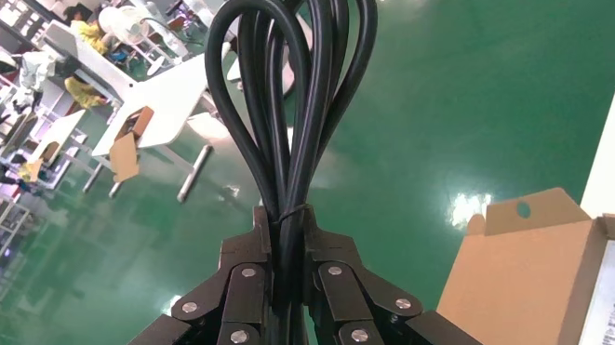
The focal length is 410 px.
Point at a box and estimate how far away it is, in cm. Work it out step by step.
Position in the image: (515, 299)
Edge pixels: (468, 229), (590, 299)
Size in the image = √((590 − 468)² + (299 − 229)²) = 141 px
True size ≈ 17.9 cm
Depth = focal length × true size ÷ size in the image = 410 × 17.9 ÷ 141 = 52.0 cm
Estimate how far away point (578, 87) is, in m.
0.615
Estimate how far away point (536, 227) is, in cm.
54.4
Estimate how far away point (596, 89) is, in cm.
59.7
